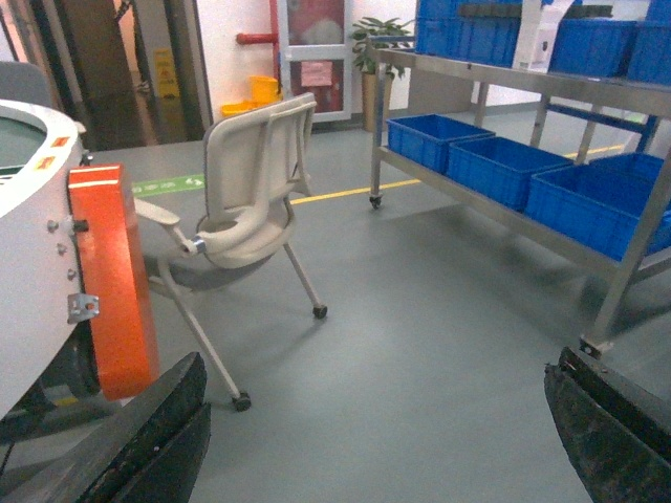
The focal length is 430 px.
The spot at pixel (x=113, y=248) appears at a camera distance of 29.5 in.
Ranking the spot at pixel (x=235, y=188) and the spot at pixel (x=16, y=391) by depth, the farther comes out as the spot at pixel (x=235, y=188).
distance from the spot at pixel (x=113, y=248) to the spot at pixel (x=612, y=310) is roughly 55.6 in
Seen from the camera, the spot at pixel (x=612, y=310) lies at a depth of 53.1 in.
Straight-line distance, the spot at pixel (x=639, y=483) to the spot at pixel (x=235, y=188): 40.9 in.
